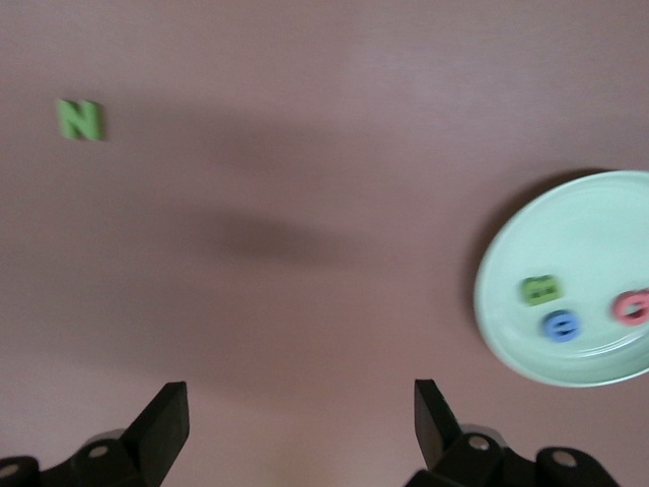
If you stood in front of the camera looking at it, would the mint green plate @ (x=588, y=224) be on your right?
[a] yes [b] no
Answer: b
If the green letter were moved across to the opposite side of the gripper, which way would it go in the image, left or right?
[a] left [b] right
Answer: a
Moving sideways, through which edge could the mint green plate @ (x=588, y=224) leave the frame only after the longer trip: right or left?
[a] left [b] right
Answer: a
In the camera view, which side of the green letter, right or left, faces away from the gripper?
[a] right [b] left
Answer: a
